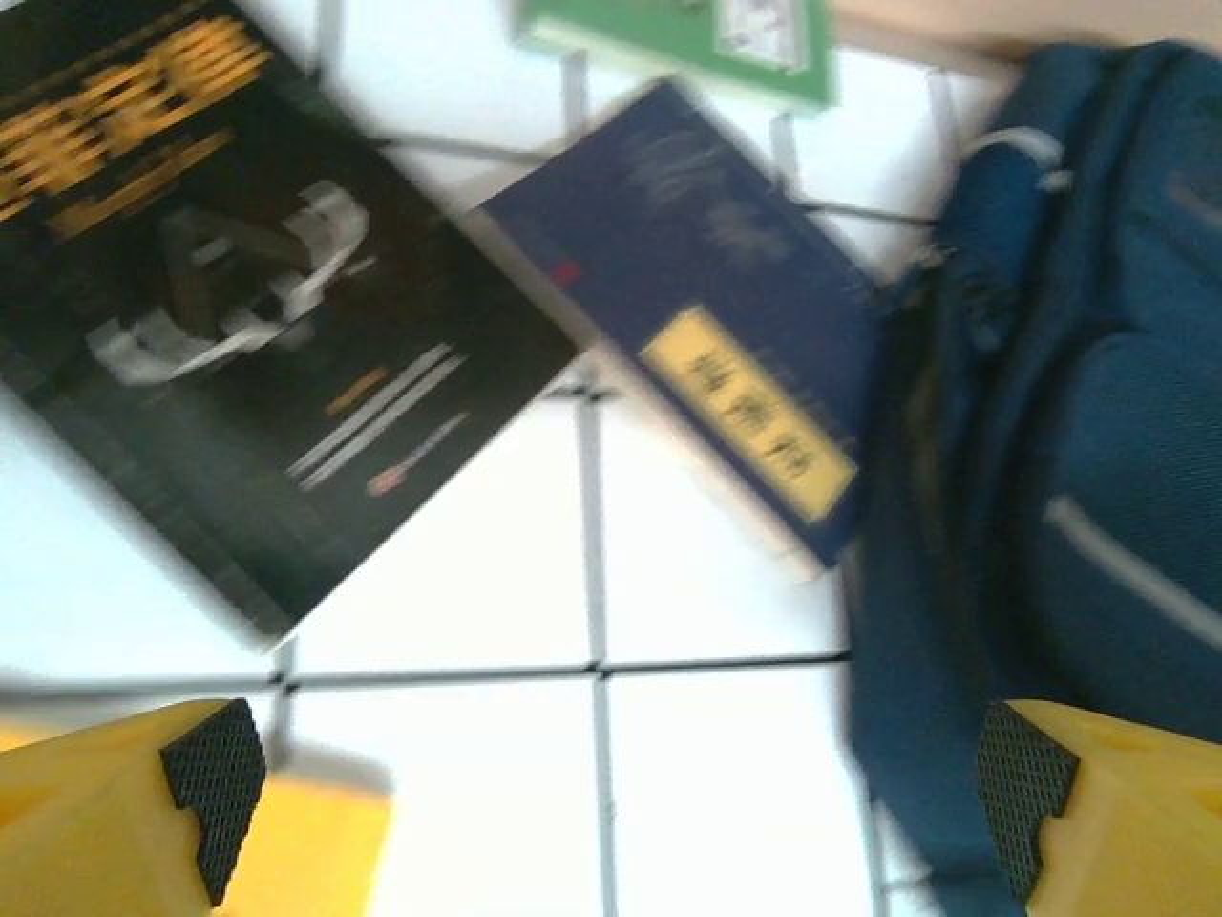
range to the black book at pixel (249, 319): 0.239 metres
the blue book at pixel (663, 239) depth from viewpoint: 0.300 metres
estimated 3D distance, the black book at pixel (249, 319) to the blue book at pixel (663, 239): 0.155 metres
